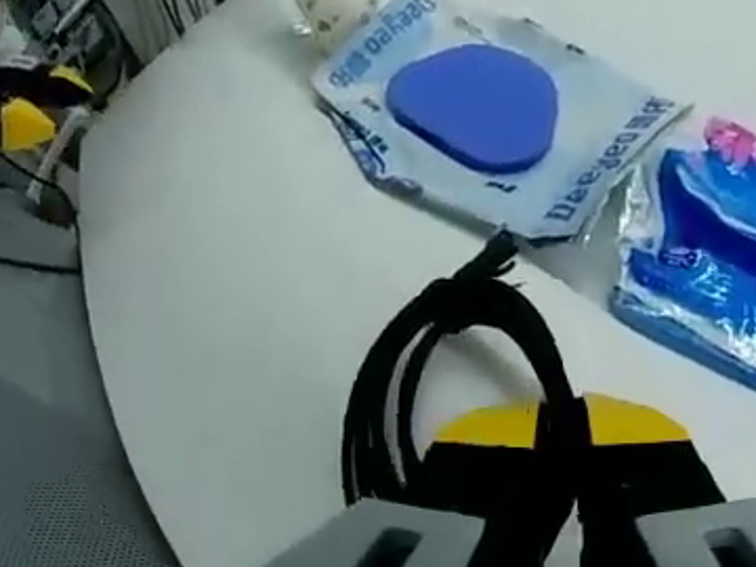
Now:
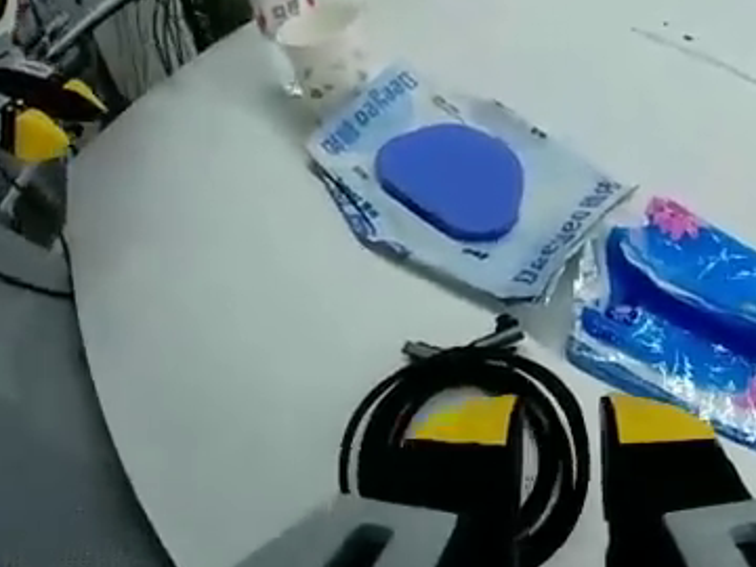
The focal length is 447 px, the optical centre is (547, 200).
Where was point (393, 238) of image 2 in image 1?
[404, 173]
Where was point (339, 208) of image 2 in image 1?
[346, 145]
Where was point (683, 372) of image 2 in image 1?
[752, 330]
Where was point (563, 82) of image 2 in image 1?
[601, 0]
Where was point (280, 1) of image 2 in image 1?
out of view
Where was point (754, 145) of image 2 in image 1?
out of view
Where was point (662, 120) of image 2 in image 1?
[715, 38]
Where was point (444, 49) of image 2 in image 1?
out of view
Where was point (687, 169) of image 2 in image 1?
[747, 90]
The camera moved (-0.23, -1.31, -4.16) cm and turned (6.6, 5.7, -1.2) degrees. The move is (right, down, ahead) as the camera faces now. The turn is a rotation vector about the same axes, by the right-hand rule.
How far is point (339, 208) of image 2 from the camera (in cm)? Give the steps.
Same point in image 1: (346, 145)
Lens distortion: too large to triangulate
Depth by eye ≈ 27.2 cm
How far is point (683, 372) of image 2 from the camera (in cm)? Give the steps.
Same point in image 1: (752, 330)
Lens distortion: too large to triangulate
Depth by eye ≈ 19.9 cm
